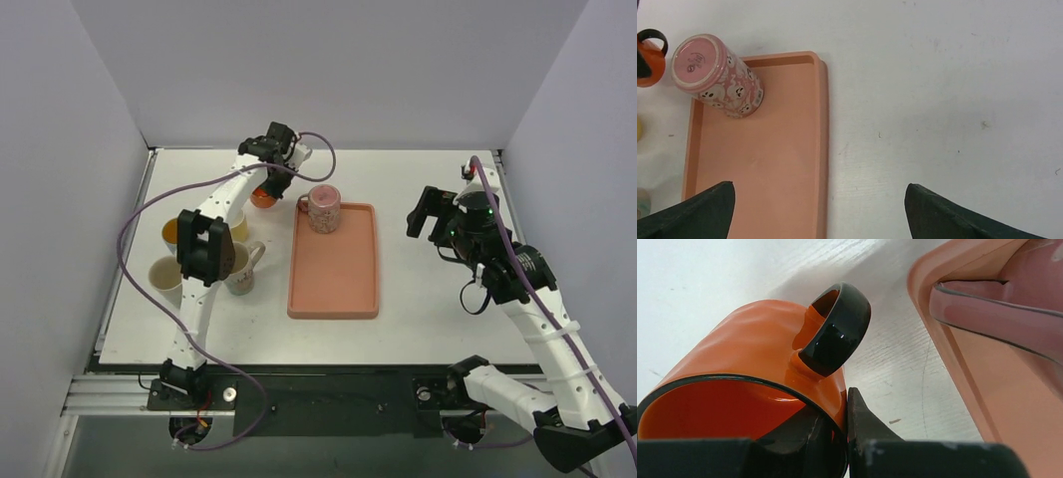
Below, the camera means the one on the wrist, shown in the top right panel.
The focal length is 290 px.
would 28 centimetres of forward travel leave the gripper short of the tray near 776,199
nope
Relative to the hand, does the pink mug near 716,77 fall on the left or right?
left
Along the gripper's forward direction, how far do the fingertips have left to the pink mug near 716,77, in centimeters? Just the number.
23.2
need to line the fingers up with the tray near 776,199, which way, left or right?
left
